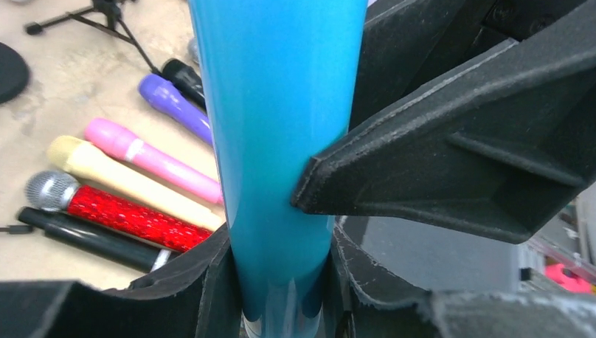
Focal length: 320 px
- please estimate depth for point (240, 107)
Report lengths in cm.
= 6.5
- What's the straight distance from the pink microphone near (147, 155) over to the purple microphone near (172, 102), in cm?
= 9.6
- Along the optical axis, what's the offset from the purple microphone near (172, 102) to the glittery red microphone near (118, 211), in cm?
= -9.3
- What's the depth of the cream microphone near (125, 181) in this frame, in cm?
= 42.1
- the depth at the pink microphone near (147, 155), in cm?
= 44.7
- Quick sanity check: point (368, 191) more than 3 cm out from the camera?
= yes
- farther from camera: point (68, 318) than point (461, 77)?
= no
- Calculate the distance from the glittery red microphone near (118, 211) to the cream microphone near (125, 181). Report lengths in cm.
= 4.3
